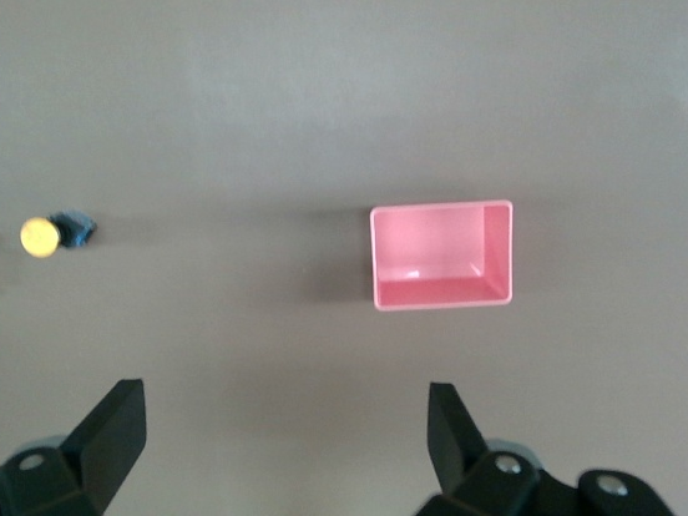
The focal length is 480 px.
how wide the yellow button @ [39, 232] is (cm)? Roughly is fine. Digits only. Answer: 4
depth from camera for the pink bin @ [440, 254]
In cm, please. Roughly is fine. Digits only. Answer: 56
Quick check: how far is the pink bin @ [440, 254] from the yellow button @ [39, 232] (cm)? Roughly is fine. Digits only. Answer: 43
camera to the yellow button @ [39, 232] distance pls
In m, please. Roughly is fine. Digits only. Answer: 0.49
